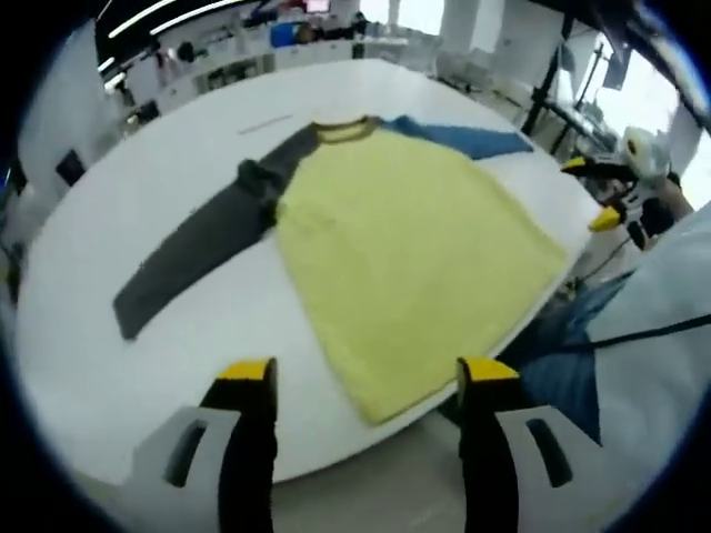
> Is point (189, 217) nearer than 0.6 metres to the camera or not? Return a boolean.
True
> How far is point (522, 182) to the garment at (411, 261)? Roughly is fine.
0.32 metres.
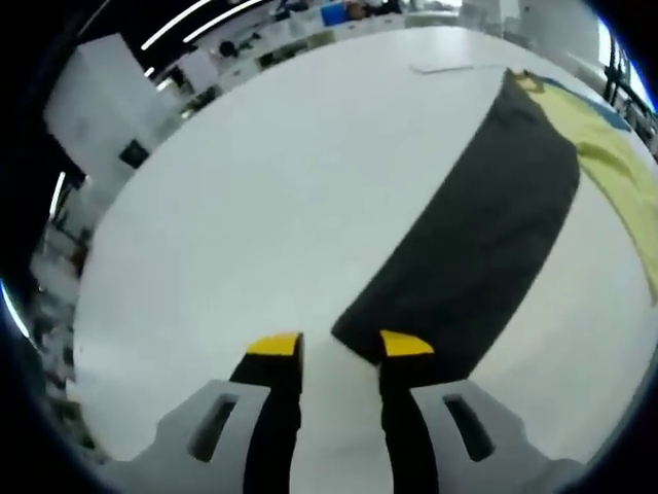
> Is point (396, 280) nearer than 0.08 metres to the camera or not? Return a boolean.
False
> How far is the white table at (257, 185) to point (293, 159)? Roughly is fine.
0.05 metres.
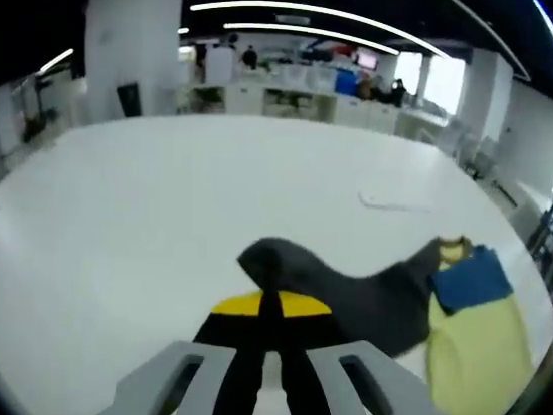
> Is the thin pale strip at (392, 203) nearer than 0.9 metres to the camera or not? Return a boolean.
True
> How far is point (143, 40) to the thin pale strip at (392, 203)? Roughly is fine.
2.73 metres.
